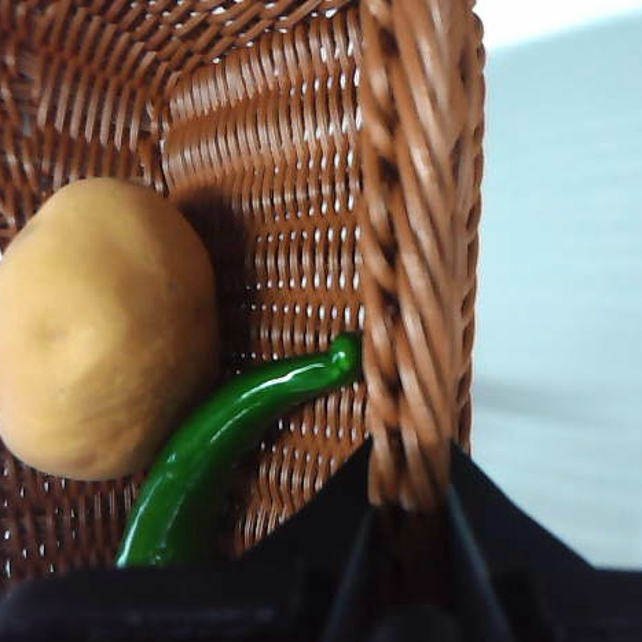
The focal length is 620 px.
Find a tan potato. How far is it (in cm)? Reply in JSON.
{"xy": [96, 330], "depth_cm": 15.7}
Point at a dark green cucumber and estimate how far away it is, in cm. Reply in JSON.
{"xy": [220, 439], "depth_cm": 17.1}
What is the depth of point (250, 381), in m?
0.172
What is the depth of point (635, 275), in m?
0.273
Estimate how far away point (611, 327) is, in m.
0.273
